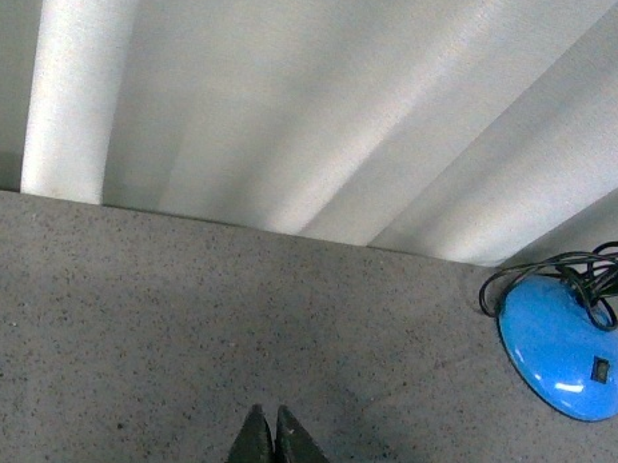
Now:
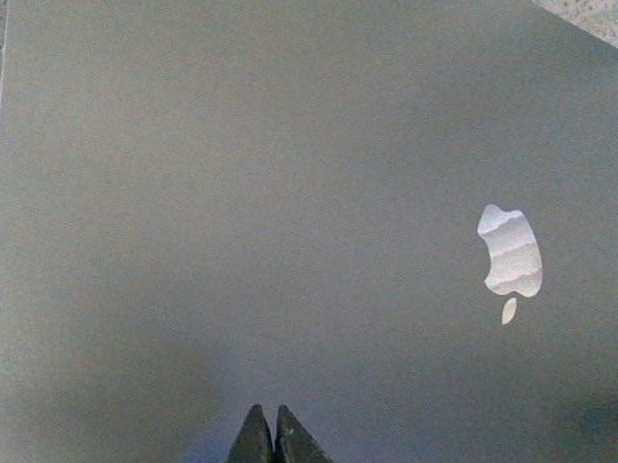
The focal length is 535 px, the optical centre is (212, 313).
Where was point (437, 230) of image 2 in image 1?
out of view
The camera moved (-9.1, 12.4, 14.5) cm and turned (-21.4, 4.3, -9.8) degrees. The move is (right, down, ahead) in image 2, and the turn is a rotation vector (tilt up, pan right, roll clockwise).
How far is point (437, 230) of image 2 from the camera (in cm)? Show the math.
Same point in image 1: out of view, so can't triangulate
Depth by eye ≈ 14.2 cm
